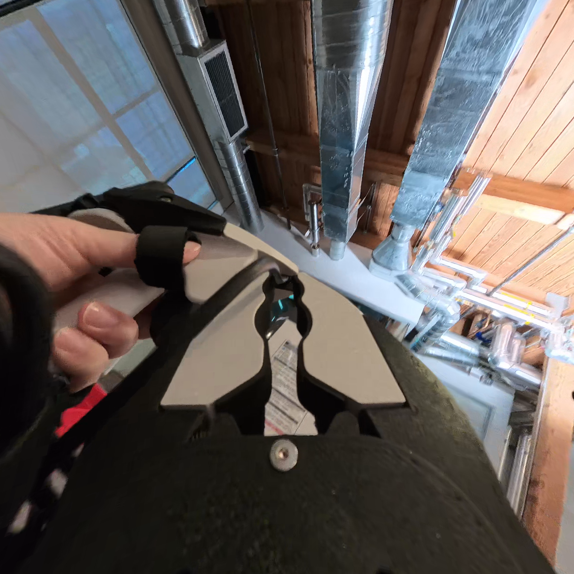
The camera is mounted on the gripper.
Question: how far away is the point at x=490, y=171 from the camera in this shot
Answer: Around 2.12 meters.

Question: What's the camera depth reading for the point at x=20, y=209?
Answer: Around 2.08 meters.

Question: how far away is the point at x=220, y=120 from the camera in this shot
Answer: Around 2.28 meters.

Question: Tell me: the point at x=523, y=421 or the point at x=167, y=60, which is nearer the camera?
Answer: The point at x=167, y=60.

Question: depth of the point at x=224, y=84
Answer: Around 2.14 meters.

